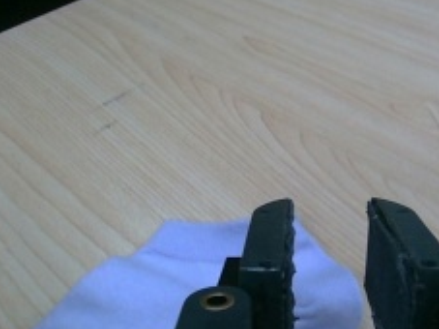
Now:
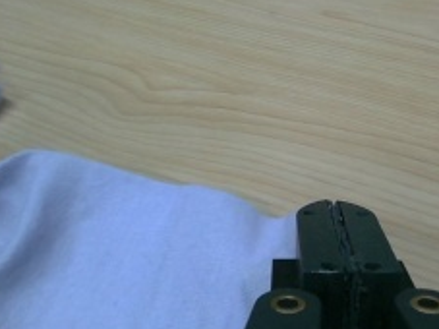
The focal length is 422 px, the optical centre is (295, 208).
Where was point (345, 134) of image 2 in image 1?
out of view
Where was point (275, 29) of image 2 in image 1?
out of view
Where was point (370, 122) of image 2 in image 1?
out of view
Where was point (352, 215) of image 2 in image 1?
on the gripper
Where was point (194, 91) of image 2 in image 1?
out of view
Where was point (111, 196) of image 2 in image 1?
out of view
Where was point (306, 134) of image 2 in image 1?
out of view
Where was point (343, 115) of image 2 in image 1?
out of view
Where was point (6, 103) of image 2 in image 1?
out of view
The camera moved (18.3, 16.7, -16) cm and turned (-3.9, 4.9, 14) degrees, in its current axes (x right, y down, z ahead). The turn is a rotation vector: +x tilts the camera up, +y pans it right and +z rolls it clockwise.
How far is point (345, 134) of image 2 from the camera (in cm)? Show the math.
In image 1: out of view, so can't triangulate
Estimated depth ≈ 22.2 cm
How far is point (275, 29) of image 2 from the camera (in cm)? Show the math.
In image 1: out of view, so can't triangulate
Estimated depth ≈ 28.4 cm
